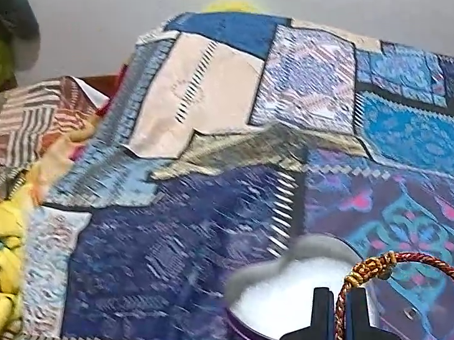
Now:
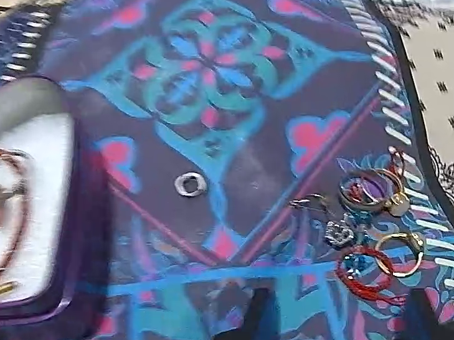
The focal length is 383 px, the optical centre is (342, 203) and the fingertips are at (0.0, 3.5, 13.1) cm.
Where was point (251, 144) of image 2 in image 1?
[440, 297]
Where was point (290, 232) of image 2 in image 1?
out of view
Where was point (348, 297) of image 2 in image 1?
out of view
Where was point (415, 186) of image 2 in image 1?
out of view
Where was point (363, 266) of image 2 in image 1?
out of view
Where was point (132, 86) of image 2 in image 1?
[371, 251]
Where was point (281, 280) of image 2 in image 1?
out of view
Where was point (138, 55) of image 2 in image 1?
[372, 232]
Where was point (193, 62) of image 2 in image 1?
[406, 244]
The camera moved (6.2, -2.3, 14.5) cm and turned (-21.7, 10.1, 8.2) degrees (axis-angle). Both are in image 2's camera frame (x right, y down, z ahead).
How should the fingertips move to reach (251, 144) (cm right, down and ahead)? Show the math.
In image 1: (440, 297)
Lens distortion: small
Corrected for the turn = (440, 297) rotated by (21.7, -10.1, -8.2) degrees = (371, 140)
Disparity in x = 371 − 251 = 120 px
Pixels from centre = 371 − 342 = 29 px
Depth = (focal length × move right − pixels from centre × move ahead) / disparity = (383 × 6.2 − 29 × 14.5) / 120 = (2374.6 − 420.5) / 120 = 1954.1 / 120 = 16.3 cm
Right of the camera = (x − centre x) × depth / focal length = (251 − 342) × 16.3 / 383 = -3.9 cm
Down from the camera = (y − centre y) × depth / focal length = (144 − 203) × 16.3 / 383 = -2.5 cm
From the fingertips = (right, down, depth) − fingertips = (-3.9, -2.5, 16.3) − (0.0, 3.5, 13.1) = (-3.9, -6.0, 3.2) cm
Between the fingers? no
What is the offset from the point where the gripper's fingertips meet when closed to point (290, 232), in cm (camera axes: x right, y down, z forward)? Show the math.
In image 1: out of view, so can't triangulate
Estimated depth ≈ 14.2 cm
Right of the camera = (x − centre x) × depth / focal length = (290 − 342) × 14.2 / 383 = -1.9 cm
Down from the camera = (y − centre y) × depth / focal length = (232 − 203) × 14.2 / 383 = 1.1 cm
From the fingertips = (right, down, depth) − fingertips = (-1.9, 1.1, 14.2) − (0.0, 3.5, 13.1) = (-1.9, -2.4, 1.1) cm
Between the fingers? no
